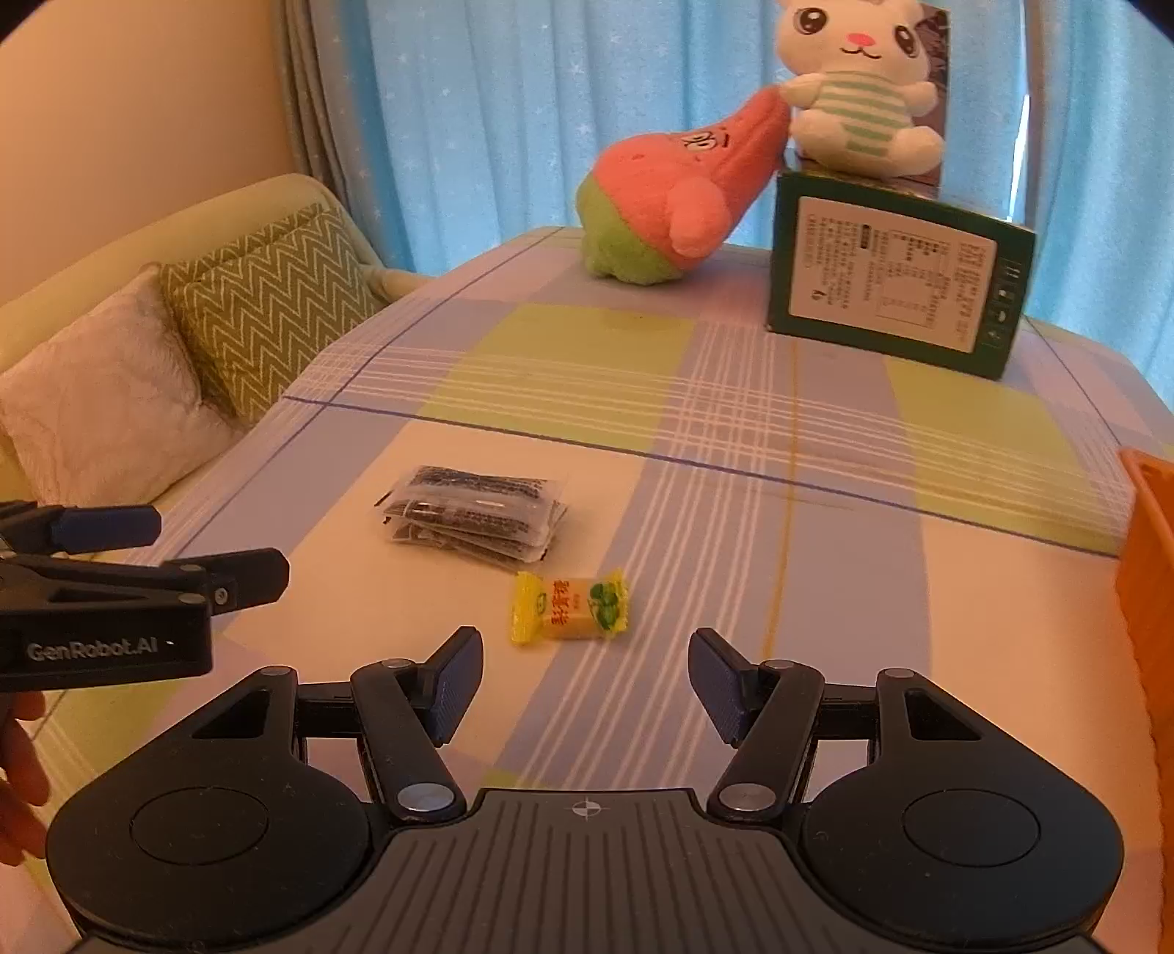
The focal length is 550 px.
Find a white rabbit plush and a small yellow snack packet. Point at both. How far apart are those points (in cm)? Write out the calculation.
White rabbit plush: pixel (866, 100), depth ≈ 27.0 cm
Small yellow snack packet: pixel (552, 607), depth ≈ 20.5 cm
Offset in the image plane ≈ 38.5 cm
Depth offset = 27.0 - 20.5 = 6.5 cm
Distance = √(offset in the image plane² + depth offset²) = √(38.5² + 6.5²) = 39.0 cm
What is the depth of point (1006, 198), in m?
0.406
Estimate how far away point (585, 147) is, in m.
0.735
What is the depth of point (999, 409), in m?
0.308
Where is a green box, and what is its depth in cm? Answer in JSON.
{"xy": [878, 266], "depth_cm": 32.2}
